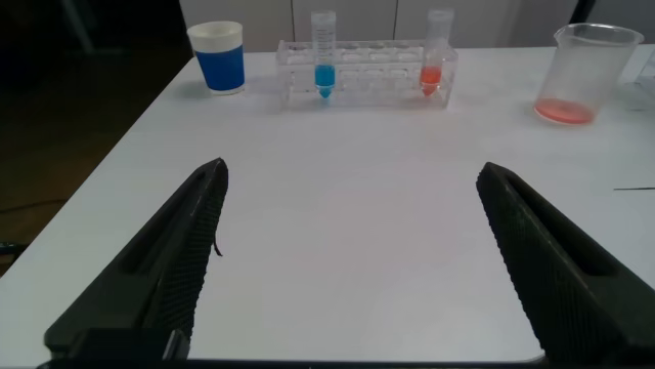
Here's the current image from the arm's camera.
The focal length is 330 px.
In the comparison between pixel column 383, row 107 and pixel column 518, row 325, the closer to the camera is pixel column 518, row 325.
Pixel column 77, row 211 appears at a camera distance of 12.7 inches.
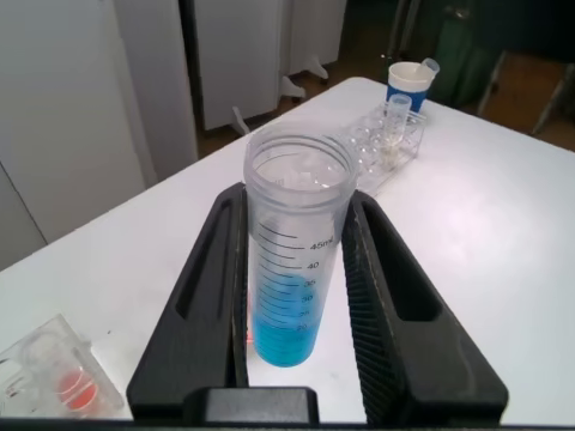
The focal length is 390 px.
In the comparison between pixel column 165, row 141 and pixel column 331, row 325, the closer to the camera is pixel column 331, row 325.
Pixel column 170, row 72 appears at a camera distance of 46.2 inches.
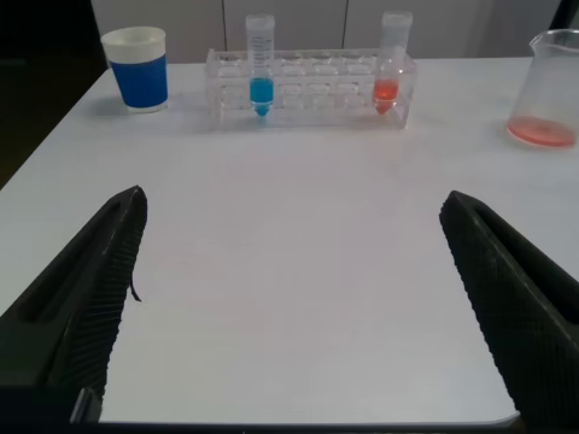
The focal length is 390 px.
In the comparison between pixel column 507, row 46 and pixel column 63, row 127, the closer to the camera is pixel column 63, row 127.
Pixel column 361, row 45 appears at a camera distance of 51.7 inches.
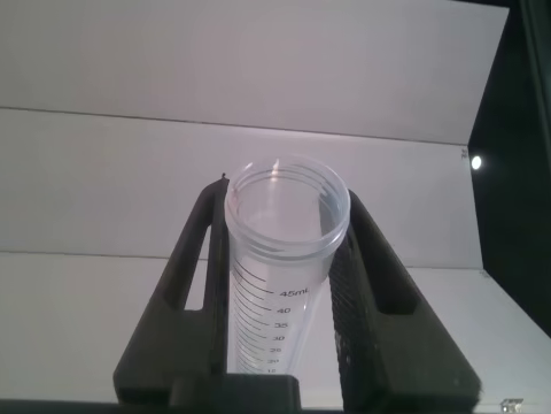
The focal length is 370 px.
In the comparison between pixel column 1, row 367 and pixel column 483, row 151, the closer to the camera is pixel column 1, row 367.
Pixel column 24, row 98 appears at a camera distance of 38.6 inches.
